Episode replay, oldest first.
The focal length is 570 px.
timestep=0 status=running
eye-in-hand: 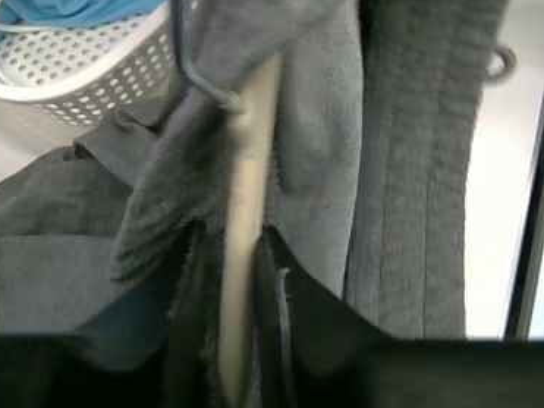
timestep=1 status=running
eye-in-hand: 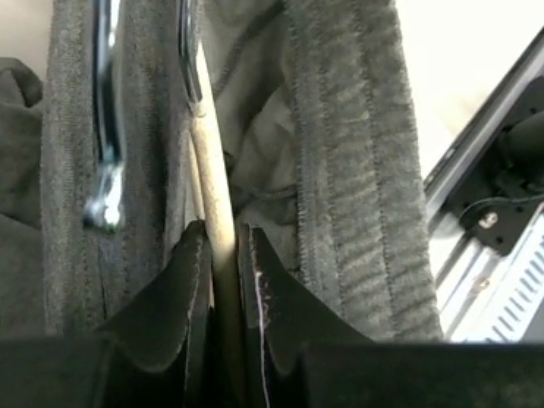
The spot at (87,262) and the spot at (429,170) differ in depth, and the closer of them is the spot at (87,262).
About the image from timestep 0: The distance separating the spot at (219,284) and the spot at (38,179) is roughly 33 centimetres.
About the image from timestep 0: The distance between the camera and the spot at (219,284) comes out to 12 centimetres.
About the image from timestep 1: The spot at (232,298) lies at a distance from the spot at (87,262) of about 4 centimetres.
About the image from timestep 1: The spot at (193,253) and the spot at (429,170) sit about 40 centimetres from each other.
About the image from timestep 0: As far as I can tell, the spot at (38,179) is 40 centimetres from the camera.
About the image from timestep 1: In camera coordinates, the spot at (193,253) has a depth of 12 centimetres.
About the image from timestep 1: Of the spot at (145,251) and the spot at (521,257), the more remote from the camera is the spot at (521,257).
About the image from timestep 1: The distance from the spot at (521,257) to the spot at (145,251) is 45 centimetres.
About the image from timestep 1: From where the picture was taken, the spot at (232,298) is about 11 centimetres away.
